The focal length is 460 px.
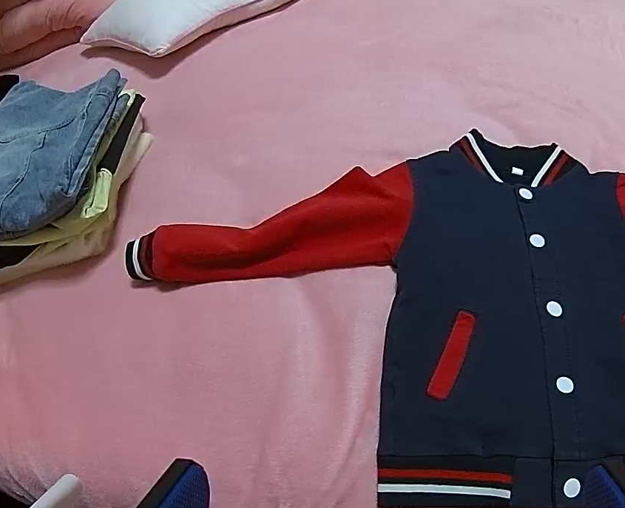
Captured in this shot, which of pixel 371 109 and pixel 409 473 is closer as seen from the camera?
pixel 409 473

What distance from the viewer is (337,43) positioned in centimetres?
74.4

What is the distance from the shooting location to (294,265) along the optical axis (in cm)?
48.0

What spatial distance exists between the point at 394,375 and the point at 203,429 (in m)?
0.187

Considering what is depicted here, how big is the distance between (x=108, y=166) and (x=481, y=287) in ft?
1.551

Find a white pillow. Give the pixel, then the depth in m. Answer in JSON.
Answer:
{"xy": [195, 6], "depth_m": 0.774}

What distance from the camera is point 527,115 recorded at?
0.568 m

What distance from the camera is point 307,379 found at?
41.0cm

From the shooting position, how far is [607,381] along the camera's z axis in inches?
13.25

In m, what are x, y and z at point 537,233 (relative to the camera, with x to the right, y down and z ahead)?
(0.237, -0.029, 0.449)

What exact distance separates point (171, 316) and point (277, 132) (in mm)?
287

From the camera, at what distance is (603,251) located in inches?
16.62

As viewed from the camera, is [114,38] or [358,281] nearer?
[358,281]

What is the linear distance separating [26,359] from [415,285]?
471mm

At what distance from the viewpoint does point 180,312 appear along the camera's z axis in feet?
1.559

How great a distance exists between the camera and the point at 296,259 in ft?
1.583

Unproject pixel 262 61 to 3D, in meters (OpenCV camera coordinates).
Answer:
(-0.095, -0.332, 0.741)
